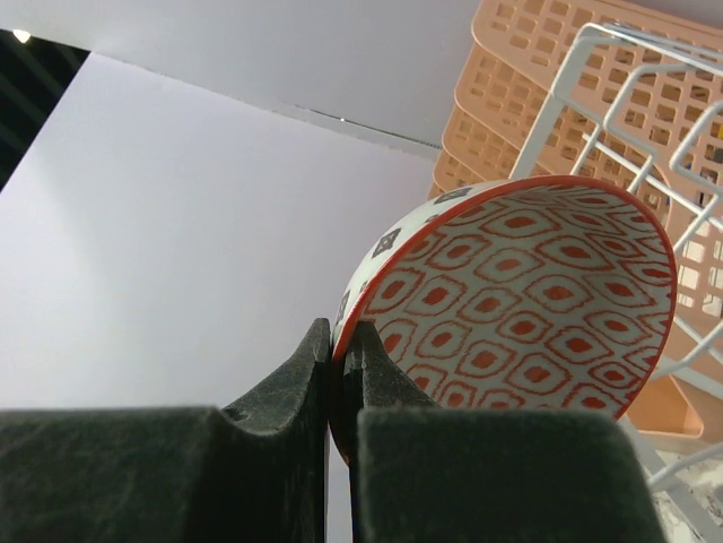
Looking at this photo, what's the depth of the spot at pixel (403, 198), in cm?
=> Roughly 67.5cm.
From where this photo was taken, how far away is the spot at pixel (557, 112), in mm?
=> Roughly 254mm.
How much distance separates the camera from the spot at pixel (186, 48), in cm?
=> Roughly 66.3cm.
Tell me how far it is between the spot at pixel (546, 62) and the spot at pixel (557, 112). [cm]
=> Roughly 12.9cm.
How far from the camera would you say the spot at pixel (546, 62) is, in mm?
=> Roughly 353mm.
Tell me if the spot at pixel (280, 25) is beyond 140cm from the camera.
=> Nope.
